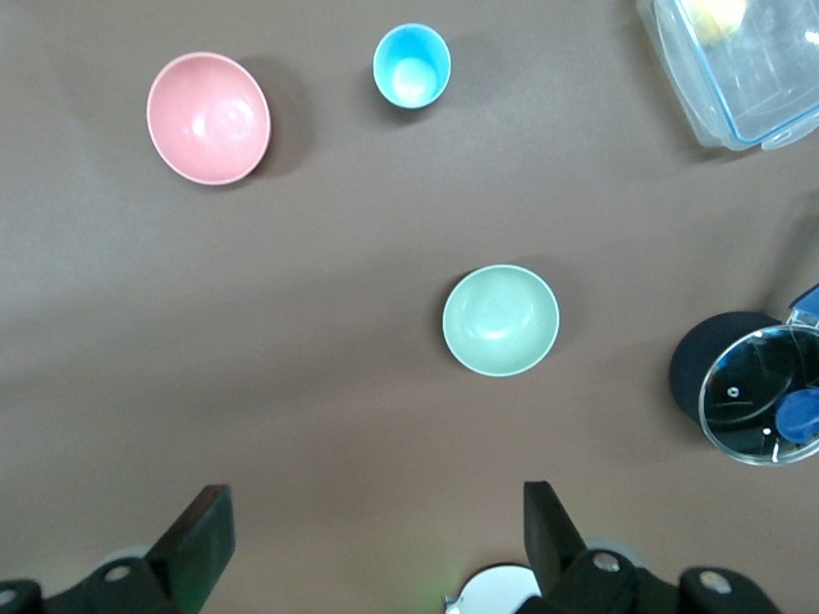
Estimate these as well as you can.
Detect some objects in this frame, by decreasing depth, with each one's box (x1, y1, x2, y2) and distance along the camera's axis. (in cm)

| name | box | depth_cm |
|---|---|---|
| green bowl | [443, 265, 559, 377] | 63.1 |
| pink bowl | [147, 52, 271, 185] | 57.5 |
| clear plastic container | [700, 325, 819, 464] | 55.3 |
| blue cup | [374, 23, 450, 109] | 55.1 |
| clear plastic container | [639, 0, 819, 151] | 51.8 |

